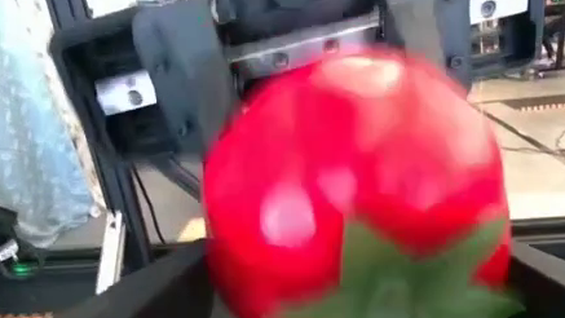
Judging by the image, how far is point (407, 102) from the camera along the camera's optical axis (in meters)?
0.077

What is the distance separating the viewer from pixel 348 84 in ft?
0.261

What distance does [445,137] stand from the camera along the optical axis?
7.4 centimetres

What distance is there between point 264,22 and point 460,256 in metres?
0.118

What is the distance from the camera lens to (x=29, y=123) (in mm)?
2840

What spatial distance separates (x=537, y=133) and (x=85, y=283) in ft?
12.897

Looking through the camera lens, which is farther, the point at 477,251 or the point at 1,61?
the point at 1,61

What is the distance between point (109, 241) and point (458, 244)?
594 millimetres

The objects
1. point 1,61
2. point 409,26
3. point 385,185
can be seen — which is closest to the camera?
point 385,185

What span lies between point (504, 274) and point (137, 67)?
148 mm

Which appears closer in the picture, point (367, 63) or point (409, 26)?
point (367, 63)

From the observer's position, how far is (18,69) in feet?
8.982

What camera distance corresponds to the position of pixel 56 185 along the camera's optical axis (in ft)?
9.904

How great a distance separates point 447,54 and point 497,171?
8.3 cm

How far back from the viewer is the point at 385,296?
0.073 meters

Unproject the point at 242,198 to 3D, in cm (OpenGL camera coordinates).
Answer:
(-0.7, -0.7, -7.9)

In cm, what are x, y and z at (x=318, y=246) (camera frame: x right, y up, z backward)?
(0.6, -1.5, -7.2)

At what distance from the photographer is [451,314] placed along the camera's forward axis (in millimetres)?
75

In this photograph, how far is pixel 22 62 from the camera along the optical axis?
2.752 metres

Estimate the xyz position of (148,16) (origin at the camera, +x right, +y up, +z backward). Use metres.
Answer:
(-0.044, 0.047, -0.143)

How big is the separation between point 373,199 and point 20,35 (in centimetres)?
320.9

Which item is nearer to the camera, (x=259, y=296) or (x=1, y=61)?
(x=259, y=296)

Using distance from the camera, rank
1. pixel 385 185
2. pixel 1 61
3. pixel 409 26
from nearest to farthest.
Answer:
pixel 385 185, pixel 409 26, pixel 1 61
